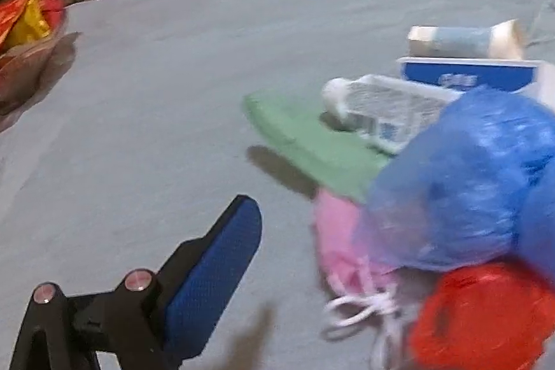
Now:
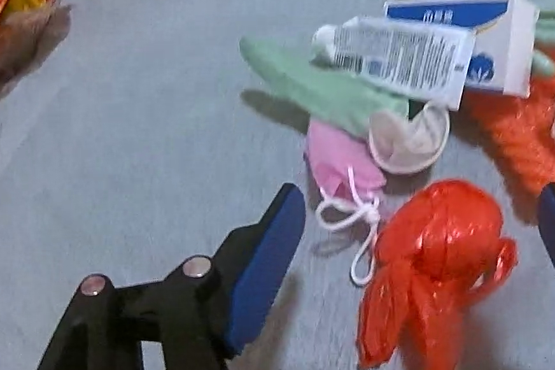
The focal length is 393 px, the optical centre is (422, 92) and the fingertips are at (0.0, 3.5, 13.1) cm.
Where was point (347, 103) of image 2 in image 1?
[359, 173]
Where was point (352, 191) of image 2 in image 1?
[366, 279]
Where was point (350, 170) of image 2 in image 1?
[364, 257]
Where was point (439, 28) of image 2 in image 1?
[459, 93]
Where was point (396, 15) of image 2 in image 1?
[413, 76]
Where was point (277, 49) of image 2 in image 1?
[286, 104]
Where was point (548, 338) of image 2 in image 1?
out of view
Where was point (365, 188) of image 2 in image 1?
[380, 273]
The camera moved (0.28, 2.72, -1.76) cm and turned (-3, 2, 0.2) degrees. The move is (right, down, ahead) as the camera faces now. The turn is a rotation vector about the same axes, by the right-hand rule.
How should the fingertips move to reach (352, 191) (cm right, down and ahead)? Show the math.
In image 1: (366, 279)
Lens distortion: too large to triangulate
Estimated depth ≈ 17.9 cm
Right of the camera = (x − centre x) × depth ÷ focal length = (352 − 422) × 17.9 ÷ 393 = -3.2 cm
Down from the camera = (y − centre y) × depth ÷ focal length = (191 − 92) × 17.9 ÷ 393 = 4.5 cm
From the fingertips = (right, down, depth) − fingertips = (-3.2, 4.5, 17.9) − (0.0, 3.5, 13.1) = (-3.2, 1.0, 4.8) cm
Would closing now pinch that exact spot? no
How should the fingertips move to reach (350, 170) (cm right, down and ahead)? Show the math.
In image 1: (364, 257)
Lens distortion: too large to triangulate
Estimated depth ≈ 18.9 cm
Right of the camera = (x − centre x) × depth ÷ focal length = (350 − 422) × 18.9 ÷ 393 = -3.5 cm
Down from the camera = (y − centre y) × depth ÷ focal length = (170 − 92) × 18.9 ÷ 393 = 3.8 cm
From the fingertips = (right, down, depth) − fingertips = (-3.5, 3.8, 18.9) − (0.0, 3.5, 13.1) = (-3.5, 0.3, 5.8) cm
Would closing now pinch that exact spot? no
